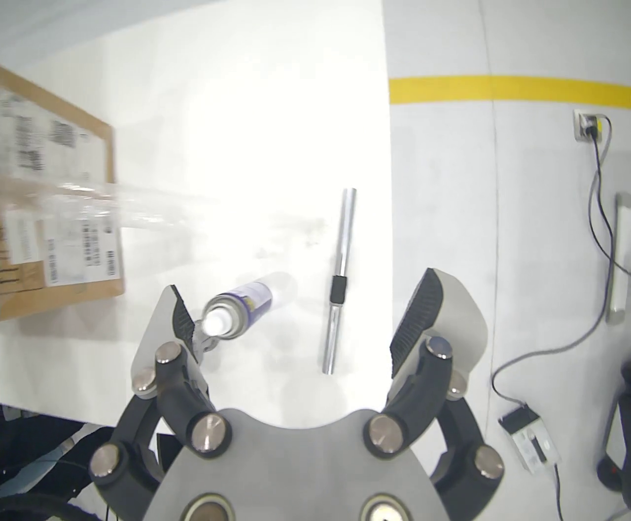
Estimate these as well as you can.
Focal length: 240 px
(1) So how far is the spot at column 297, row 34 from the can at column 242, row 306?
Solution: Approximately 13.4 inches.
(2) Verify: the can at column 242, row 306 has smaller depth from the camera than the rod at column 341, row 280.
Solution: Yep.
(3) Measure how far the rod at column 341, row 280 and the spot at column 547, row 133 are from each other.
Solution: Approximately 44.1 inches.
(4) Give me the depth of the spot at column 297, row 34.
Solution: Approximately 11.0 inches.
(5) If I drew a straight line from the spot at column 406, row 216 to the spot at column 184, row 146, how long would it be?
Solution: Approximately 30.5 inches.
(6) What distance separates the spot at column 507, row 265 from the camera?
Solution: Approximately 32.2 inches.
